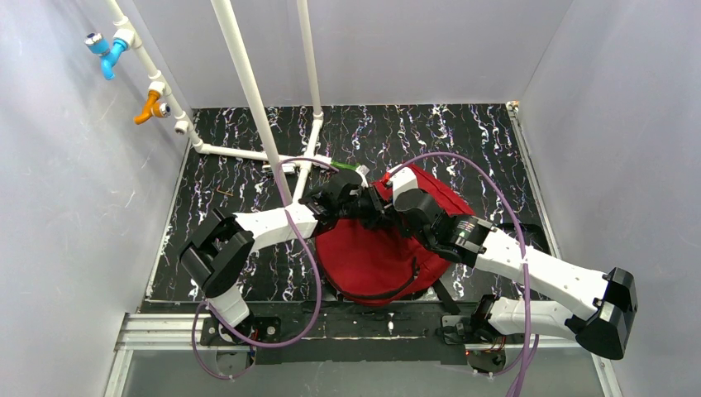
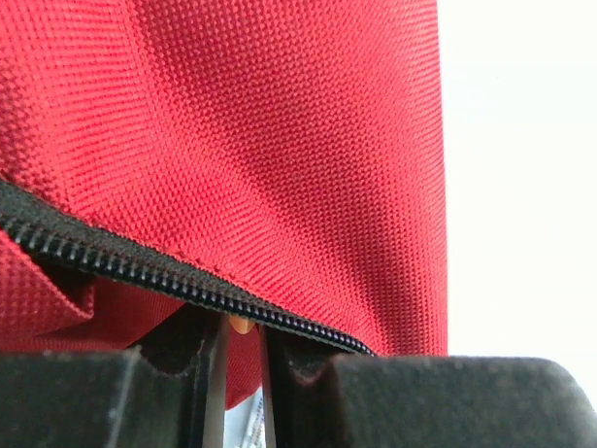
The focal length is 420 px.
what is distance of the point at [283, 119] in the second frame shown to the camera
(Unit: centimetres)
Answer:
~9.1 cm
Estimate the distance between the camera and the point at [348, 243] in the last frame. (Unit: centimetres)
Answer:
~10.0 cm
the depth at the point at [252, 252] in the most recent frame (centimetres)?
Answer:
~8.9 cm
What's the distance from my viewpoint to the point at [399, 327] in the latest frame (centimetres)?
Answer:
~10.8 cm
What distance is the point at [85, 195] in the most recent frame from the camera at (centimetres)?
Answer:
~7.0 cm
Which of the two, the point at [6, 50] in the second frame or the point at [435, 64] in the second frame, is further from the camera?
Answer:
the point at [435, 64] in the second frame
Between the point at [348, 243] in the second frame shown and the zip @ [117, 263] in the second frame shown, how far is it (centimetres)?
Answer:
~5.4 cm
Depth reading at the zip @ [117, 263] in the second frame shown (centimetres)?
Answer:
~6.6 cm
